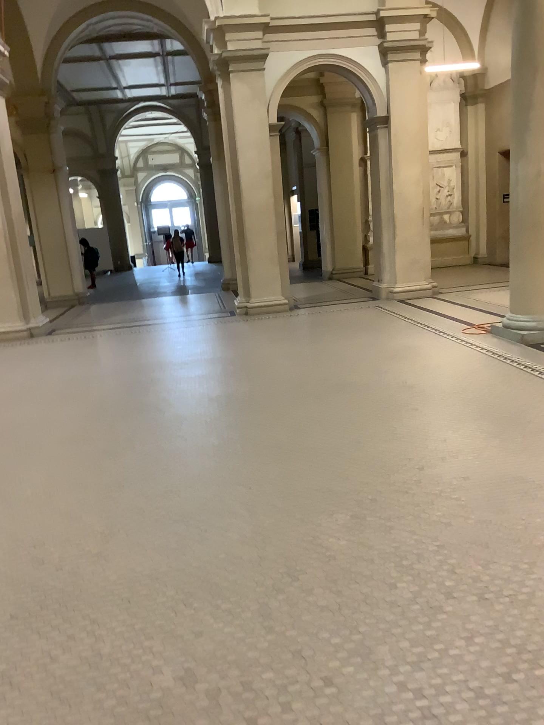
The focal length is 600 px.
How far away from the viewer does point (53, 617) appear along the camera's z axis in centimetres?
253

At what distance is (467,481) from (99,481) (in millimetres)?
2258

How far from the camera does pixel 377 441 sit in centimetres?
414

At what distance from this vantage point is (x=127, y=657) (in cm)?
225

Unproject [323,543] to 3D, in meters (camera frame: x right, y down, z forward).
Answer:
(0.25, 0.91, 2.90)

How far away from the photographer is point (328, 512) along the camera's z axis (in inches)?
126

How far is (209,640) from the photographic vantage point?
230cm

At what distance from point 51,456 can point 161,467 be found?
928mm

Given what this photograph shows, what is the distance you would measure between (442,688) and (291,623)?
61cm

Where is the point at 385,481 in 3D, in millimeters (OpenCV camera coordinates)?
(669, 742, 3527)

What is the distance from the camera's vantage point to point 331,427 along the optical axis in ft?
14.7

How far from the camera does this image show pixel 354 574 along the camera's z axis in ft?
8.65

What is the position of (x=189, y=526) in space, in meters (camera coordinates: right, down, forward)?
(-0.43, 0.91, 3.18)

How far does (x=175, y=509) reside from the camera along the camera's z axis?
3.39 metres

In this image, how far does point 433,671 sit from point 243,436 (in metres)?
2.56

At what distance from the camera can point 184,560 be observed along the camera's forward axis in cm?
286

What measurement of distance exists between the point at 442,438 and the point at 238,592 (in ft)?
6.73

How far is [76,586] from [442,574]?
163 centimetres
